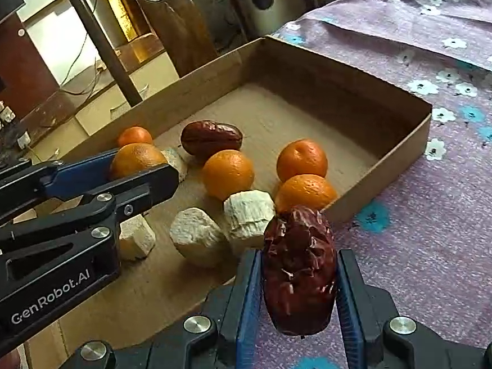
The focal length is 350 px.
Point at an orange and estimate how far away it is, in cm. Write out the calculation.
Pixel: (229, 172)
Edge pixels: (204, 183), (251, 163)
Size in pixels = √((251 - 204)² + (183 - 163)²) = 51 px
Physical size ≈ 3.5 cm
Distance = focal length × physical size / size in pixels = 350 × 3.5 / 51 = 24.0 cm
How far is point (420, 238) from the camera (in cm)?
19.7
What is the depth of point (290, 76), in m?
0.329
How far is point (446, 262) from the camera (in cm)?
18.2
